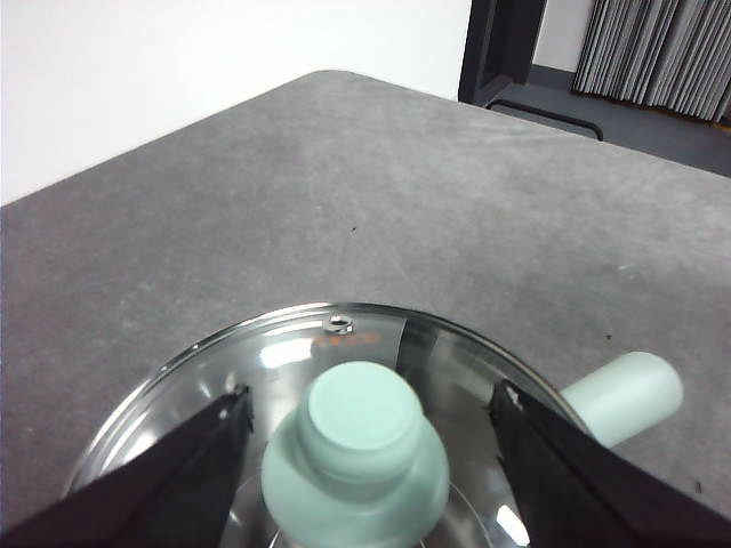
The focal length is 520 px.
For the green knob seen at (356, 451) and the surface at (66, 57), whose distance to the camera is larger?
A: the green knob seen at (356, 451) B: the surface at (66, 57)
B: the surface at (66, 57)
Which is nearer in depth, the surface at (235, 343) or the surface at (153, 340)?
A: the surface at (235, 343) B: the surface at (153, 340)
A: the surface at (235, 343)
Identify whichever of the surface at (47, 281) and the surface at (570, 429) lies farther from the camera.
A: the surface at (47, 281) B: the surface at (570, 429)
A: the surface at (47, 281)
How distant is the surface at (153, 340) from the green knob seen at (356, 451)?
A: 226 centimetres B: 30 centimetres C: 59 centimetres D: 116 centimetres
B: 30 centimetres
